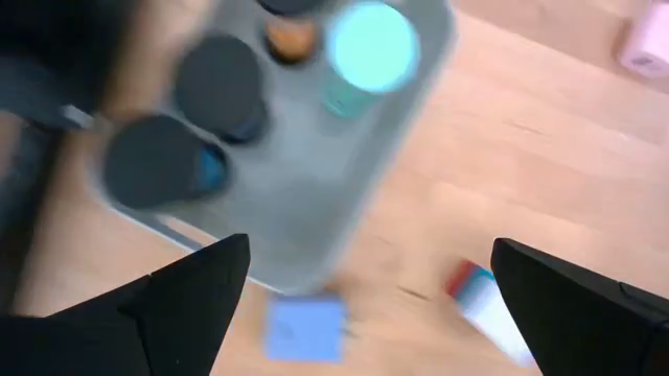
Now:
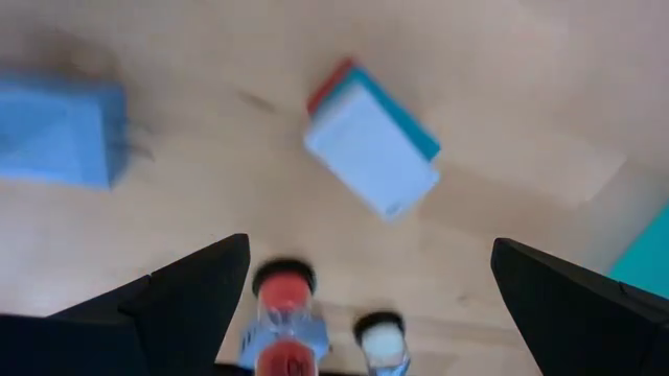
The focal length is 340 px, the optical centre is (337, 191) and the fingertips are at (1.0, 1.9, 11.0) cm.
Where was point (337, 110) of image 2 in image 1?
[480, 296]
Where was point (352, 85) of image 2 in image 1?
[483, 279]
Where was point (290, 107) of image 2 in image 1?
[436, 295]
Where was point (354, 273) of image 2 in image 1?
out of view
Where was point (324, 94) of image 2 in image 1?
[459, 284]
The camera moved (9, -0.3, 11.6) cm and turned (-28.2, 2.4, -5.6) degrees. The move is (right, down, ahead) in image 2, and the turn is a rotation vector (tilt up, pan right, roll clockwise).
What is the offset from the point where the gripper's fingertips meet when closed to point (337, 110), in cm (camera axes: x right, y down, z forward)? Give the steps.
In image 1: (480, 296)
Lens distortion: small
With the camera's turn undone = (480, 296) rotated by (28.2, -2.4, 5.6) degrees = (456, 137)
Parallax in x = 456 - 337 = 119 px
Pixels from centre = 456 - 337 = 119 px
Depth = (focal length * move right - pixels from centre * move ahead) / parallax = (340 * 9 - 119 * 11.6) / 119 = (3060 - 1380.4) / 119 = 1679.6 / 119 = 14.1 cm
Right of the camera = (x - centre x) * depth / focal length = (337 - 337) * 14.1 / 340 = 0.0 cm
Down from the camera = (y - centre y) * depth / focal length = (110 - 191) * 14.1 / 340 = -3.4 cm
Offset = (right, down, depth) - fingertips = (0.0, -3.4, 14.1) - (1.0, 1.9, 11.0) = (-1.0, -5.3, 3.1) cm
Between the fingers? no
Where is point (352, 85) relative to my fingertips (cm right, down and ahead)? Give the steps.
In image 1: (483, 279)
Lens distortion: small
With the camera's turn undone = (483, 279) rotated by (28.2, -2.4, 5.6) degrees = (464, 121)
Parallax in x = 464 - 352 = 112 px
Pixels from centre = 464 - 337 = 127 px
Depth = (focal length * move right - pixels from centre * move ahead) / parallax = (340 * 9 - 127 * 11.6) / 112 = (3060 - 1473.2) / 112 = 1586.8 / 112 = 14.2 cm
Right of the camera = (x - centre x) * depth / focal length = (352 - 337) * 14.2 / 340 = 0.6 cm
Down from the camera = (y - centre y) * depth / focal length = (85 - 191) * 14.2 / 340 = -4.4 cm
Offset = (right, down, depth) - fingertips = (0.6, -4.4, 14.2) - (1.0, 1.9, 11.0) = (-0.4, -6.3, 3.2) cm
Between the fingers? no
